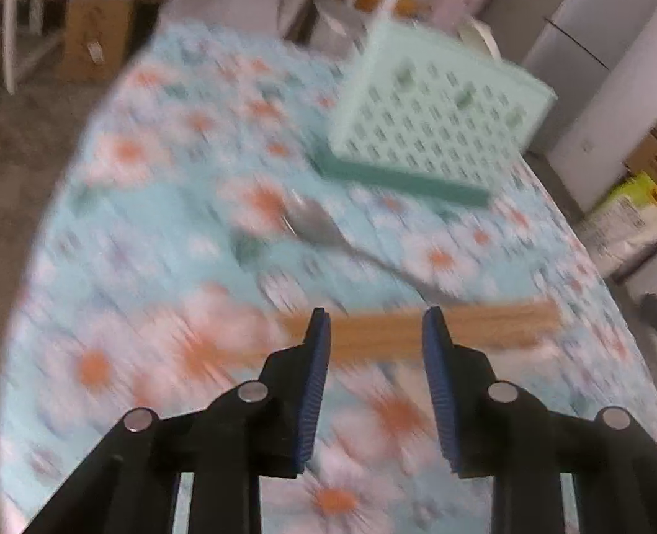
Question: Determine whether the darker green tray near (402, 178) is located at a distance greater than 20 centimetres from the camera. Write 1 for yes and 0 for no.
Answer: 1

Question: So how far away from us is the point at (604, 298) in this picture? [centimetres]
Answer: Its depth is about 38.2 centimetres.

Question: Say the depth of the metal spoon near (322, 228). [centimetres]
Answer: About 26.8 centimetres.

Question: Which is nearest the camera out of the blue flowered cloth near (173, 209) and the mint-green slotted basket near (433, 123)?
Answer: The blue flowered cloth is closer to the camera.

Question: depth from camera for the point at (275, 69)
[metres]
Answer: 0.396 metres or so.

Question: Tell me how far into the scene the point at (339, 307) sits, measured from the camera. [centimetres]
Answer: It's 22.9 centimetres away.

